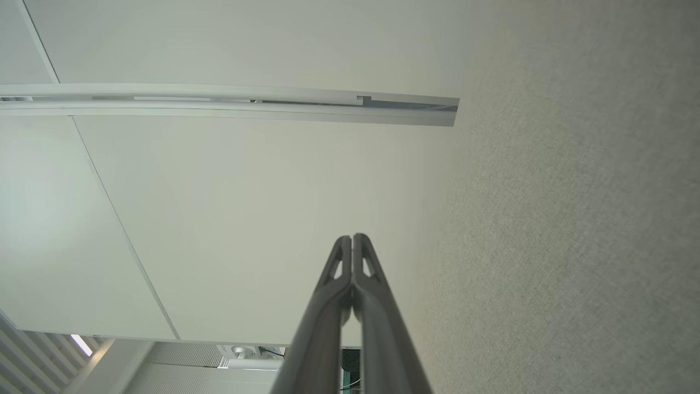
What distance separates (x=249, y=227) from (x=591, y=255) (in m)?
0.870

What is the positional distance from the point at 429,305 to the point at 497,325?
208 millimetres

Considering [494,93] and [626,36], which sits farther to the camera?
[494,93]

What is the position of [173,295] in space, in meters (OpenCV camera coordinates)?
(-0.700, 0.311, 1.060)

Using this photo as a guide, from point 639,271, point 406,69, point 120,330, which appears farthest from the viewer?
point 120,330

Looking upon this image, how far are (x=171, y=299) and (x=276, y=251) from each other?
0.534 meters

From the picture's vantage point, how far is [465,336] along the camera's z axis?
11.70 inches

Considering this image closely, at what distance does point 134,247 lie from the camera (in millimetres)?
937

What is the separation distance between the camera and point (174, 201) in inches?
33.04

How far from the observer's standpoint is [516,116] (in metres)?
0.224

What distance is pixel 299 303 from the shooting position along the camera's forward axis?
3.485 feet

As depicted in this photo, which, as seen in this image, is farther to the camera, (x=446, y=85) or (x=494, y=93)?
(x=446, y=85)

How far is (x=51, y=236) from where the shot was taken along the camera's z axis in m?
0.911

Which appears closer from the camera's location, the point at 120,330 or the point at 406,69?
the point at 406,69

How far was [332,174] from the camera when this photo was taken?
2.557 feet

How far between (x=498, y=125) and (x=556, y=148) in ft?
0.278

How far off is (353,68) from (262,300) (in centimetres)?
88.0

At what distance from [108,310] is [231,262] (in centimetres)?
65.8

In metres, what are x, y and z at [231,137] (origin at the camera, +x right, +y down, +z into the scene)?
(-0.321, -0.220, 0.733)

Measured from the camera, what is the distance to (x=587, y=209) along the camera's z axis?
15.2 centimetres

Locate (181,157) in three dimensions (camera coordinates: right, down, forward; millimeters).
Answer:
(-481, -171, 765)

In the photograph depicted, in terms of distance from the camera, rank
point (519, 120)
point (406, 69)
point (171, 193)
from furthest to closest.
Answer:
point (171, 193) → point (406, 69) → point (519, 120)

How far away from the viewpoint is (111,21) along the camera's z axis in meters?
0.598
